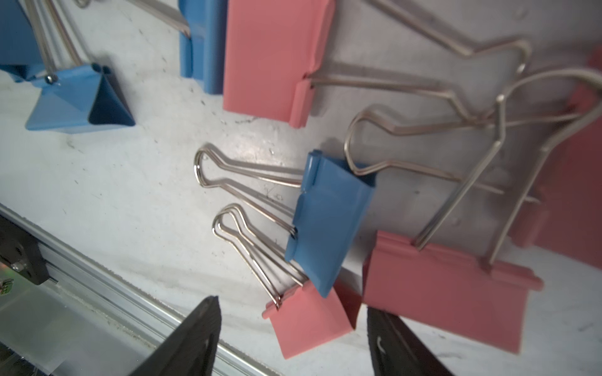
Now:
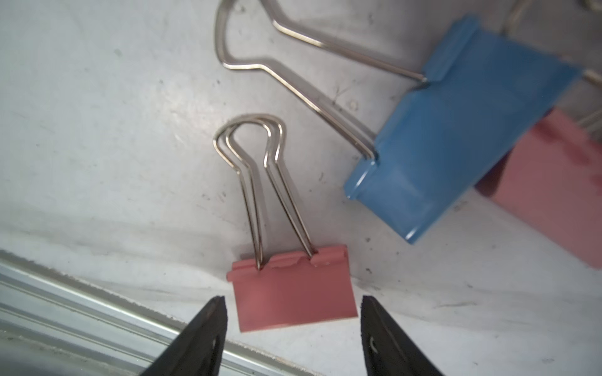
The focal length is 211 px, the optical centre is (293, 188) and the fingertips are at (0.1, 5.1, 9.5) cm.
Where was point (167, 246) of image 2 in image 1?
[201, 284]
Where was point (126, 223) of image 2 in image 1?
[178, 269]
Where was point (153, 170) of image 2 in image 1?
[185, 239]
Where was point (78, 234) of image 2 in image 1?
[157, 274]
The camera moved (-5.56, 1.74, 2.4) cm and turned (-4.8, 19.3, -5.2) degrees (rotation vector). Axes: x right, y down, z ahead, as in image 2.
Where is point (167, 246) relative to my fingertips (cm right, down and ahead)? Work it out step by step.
Match in image 1: (201, 284)
Lens distortion: small
Without the rotation = (201, 284) rotated by (4.8, -19.3, 5.2) degrees = (93, 270)
Parallax in x = 93 − 167 = -74 px
Pixels from centre = 93 − 293 = -200 px
Depth = (focal length × move right − pixels from centre × move ahead) / parallax = (211 × (-5.56) − (-200) × 2.4) / (-74) = (-1173.16 − (-480)) / (-74) = -693.16 / (-74) = 9.4 cm
Right of the camera ≈ -5.5 cm
Down from the camera ≈ 2.4 cm
Offset = (right, down, depth) − fingertips = (-5.5, 2.4, 9.4) − (0.1, 5.1, 9.5) = (-5.6, -2.7, -0.1) cm
Between the fingers? no
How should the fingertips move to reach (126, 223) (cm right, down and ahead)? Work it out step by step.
Match in image 1: (178, 269)
Lens distortion: small
Without the rotation = (178, 269) rotated by (4.8, -19.3, 5.2) degrees = (57, 253)
Parallax in x = 57 − 126 = -69 px
Pixels from centre = 57 − 293 = -236 px
Depth = (focal length × move right − pixels from centre × move ahead) / parallax = (211 × (-5.56) − (-236) × 2.4) / (-69) = (-1173.16 − (-566.4)) / (-69) = -606.76 / (-69) = 8.8 cm
Right of the camera = (x − centre x) × depth / focal length = (126 − 293) × 8.8 / 211 = -7.0 cm
Down from the camera = (y − centre y) × depth / focal length = (223 − 188) × 8.8 / 211 = 1.5 cm
Offset = (right, down, depth) − fingertips = (-7.0, 1.5, 8.8) − (0.1, 5.1, 9.5) = (-7.1, -3.6, -0.7) cm
Between the fingers? no
